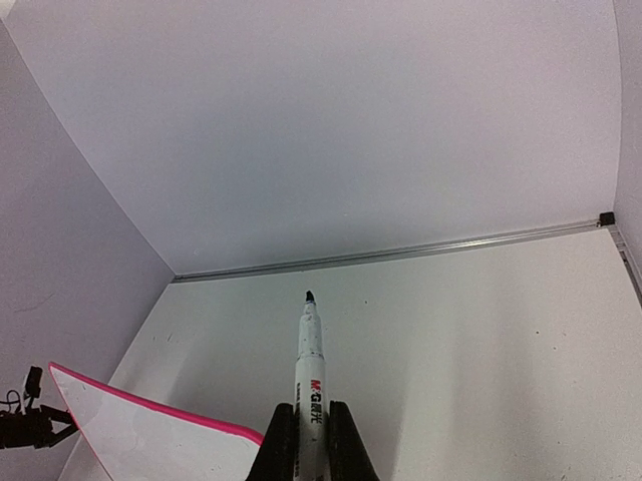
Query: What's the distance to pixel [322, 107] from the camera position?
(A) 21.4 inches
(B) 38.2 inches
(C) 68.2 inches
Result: (A) 21.4 inches
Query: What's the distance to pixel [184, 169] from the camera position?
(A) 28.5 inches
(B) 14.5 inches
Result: (A) 28.5 inches
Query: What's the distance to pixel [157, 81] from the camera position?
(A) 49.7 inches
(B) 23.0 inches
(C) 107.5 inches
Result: (B) 23.0 inches
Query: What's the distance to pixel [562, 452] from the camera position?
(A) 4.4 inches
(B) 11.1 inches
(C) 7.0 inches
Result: (B) 11.1 inches
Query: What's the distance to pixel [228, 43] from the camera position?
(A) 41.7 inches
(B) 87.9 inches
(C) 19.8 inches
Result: (C) 19.8 inches
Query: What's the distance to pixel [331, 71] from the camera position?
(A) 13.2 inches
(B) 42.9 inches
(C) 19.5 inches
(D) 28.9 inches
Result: (C) 19.5 inches
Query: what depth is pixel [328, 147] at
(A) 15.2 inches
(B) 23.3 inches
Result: (B) 23.3 inches
